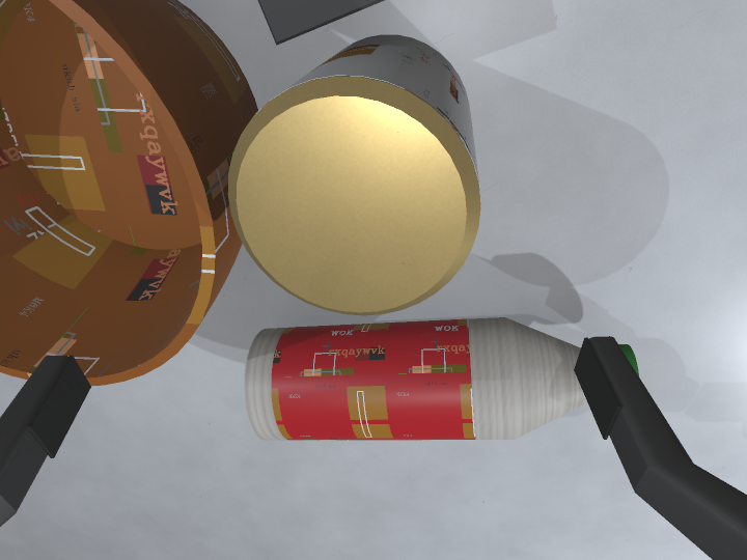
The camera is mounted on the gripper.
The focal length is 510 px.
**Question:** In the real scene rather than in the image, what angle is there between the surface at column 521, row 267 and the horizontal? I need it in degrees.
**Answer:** 0

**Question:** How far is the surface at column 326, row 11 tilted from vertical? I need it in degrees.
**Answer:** 90

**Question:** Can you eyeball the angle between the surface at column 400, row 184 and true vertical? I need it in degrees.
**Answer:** 90

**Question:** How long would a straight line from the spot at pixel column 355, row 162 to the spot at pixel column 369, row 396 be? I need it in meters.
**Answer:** 0.144

